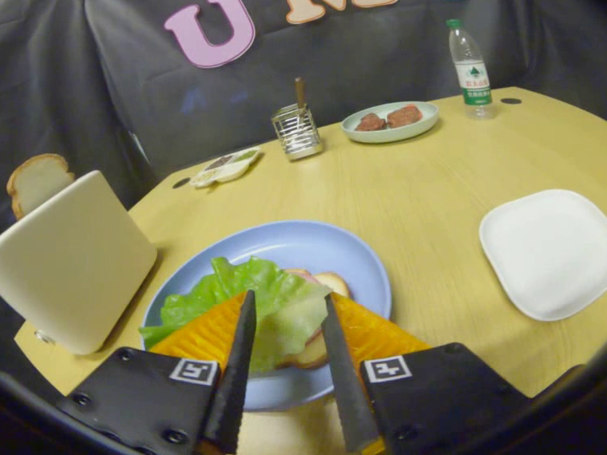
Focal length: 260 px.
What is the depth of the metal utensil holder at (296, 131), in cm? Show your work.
Real size ≈ 8.1 cm
Edges: (278, 138), (315, 125)
Size in the image = √((315 - 278)² + (138 - 125)²) = 39 px
Distance = focal length · real size / size in the image = 260 · 8.1 / 39 = 54.0 cm
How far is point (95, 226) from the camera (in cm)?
24.4
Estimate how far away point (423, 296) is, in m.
0.166
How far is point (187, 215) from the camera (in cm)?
46.7
